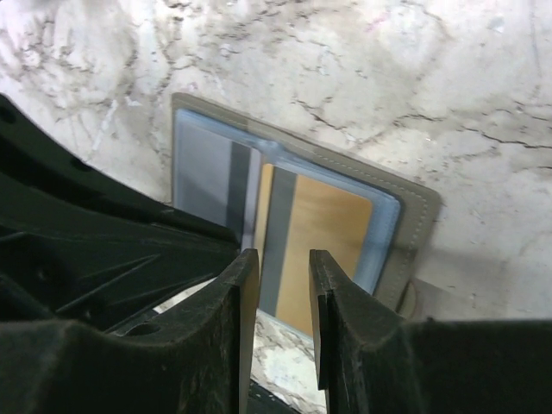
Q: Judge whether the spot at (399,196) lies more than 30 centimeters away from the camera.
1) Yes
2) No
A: 2)
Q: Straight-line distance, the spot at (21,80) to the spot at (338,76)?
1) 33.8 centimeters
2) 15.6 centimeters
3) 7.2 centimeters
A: 1)
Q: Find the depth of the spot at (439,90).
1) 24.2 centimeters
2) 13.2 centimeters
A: 2)
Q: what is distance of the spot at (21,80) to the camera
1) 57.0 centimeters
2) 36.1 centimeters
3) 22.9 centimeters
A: 2)
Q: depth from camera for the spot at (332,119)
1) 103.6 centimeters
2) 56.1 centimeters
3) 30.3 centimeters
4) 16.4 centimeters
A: 4)
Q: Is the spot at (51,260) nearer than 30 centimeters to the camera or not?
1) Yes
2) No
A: 1)
